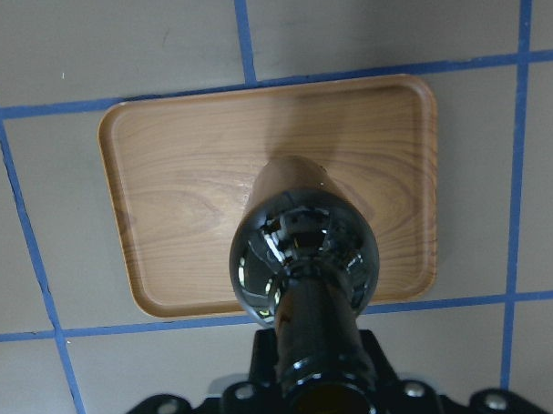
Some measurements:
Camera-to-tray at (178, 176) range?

It's roughly 41.2 cm from the lens.

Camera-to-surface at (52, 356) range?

It's roughly 47.7 cm from the lens.

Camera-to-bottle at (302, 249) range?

It's roughly 18.1 cm from the lens.

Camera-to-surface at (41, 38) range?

It's roughly 38.0 cm from the lens.

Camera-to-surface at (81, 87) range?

It's roughly 39.1 cm from the lens.

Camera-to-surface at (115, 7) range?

It's roughly 37.1 cm from the lens.

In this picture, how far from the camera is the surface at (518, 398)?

Around 10.8 cm.

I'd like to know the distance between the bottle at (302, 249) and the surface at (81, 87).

Just about 31.2 cm.

